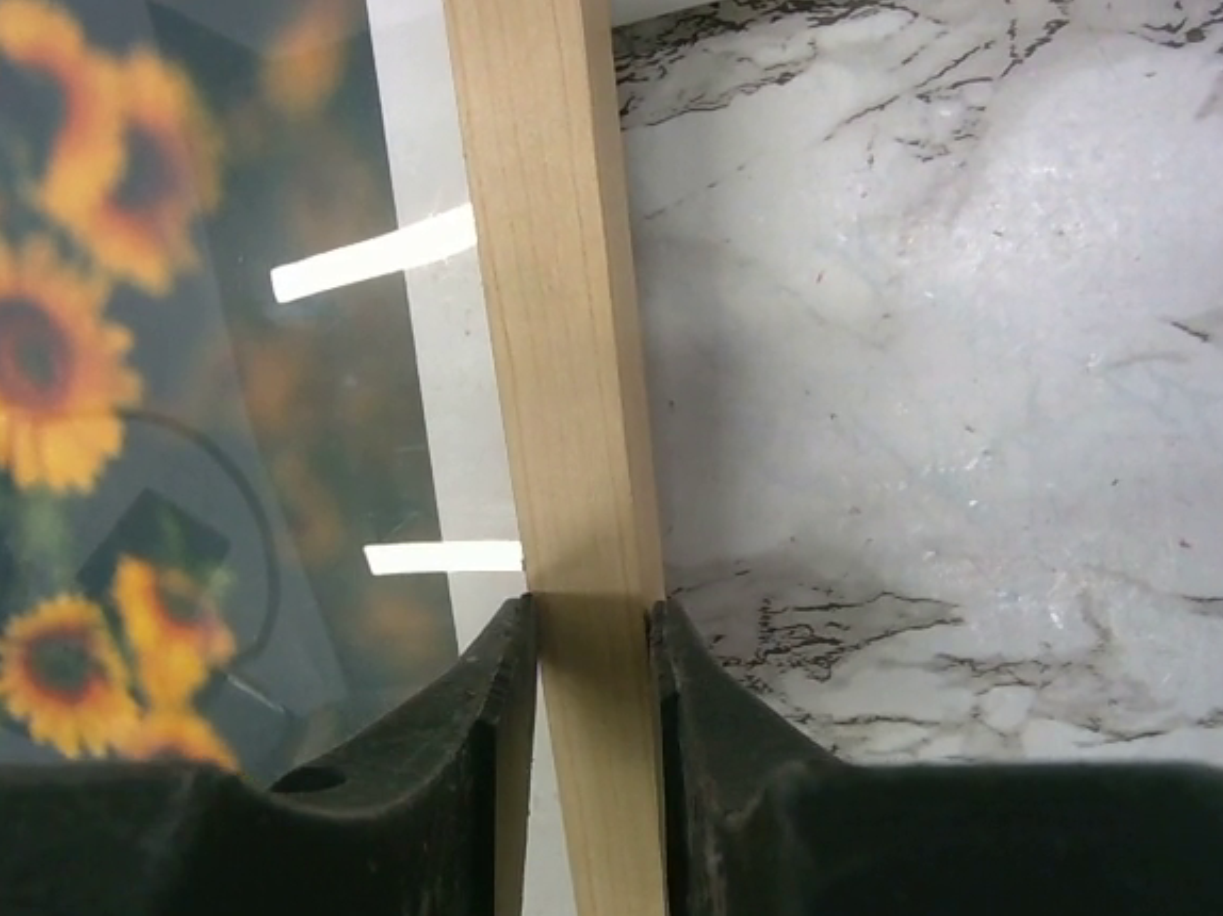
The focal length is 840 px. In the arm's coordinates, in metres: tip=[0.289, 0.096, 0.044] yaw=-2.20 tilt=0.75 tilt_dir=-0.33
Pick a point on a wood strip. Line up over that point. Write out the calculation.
Wood strip: at (531, 50)
Going straight down, the gripper lands at: (602, 618)
Error right in the image ≈ -0.005 m
Error up in the image ≈ 0.092 m
Image right, in the arm's axes = (cos(yaw), sin(yaw)) = (cos(-2.20), sin(-2.20)) = (-0.589, -0.808)
Image up, in the arm's axes = (-sin(yaw), cos(yaw)) = (0.808, -0.589)
Move = error right × image right + error up × image up = -0.005 × (-0.589, -0.808) + 0.092 × (0.808, -0.589) = (0.077, -0.050) m
Target = tip + move = (0.289, 0.096) + (0.077, -0.050) = (0.366, 0.046) m
Distance to move = √(0.077² + (-0.050)²) = 0.092 m
Lined up already (within 0.02 m)? 0.092 ≥ 0.02, so no
